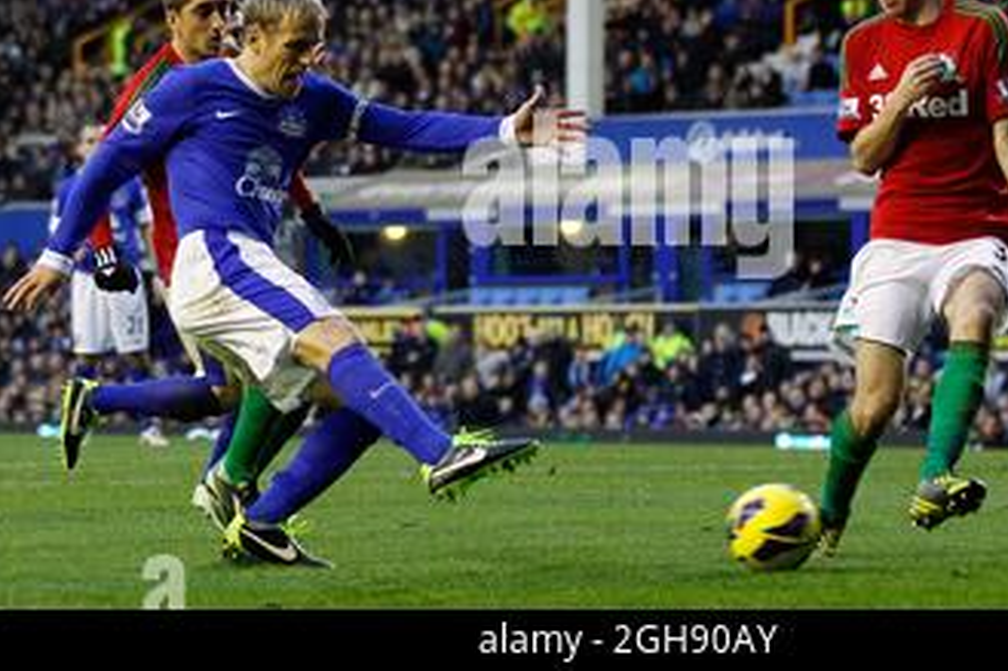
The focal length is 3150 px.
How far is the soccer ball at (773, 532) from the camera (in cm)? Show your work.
Opposite edges: (726, 526), (822, 526)
Physical size ≈ 31.5 cm
Size in pixels = 822 − 726 = 96 px
Distance = focal length × physical size / size in pixels = 3150 × 31.5 / 96 = 1033.6 cm
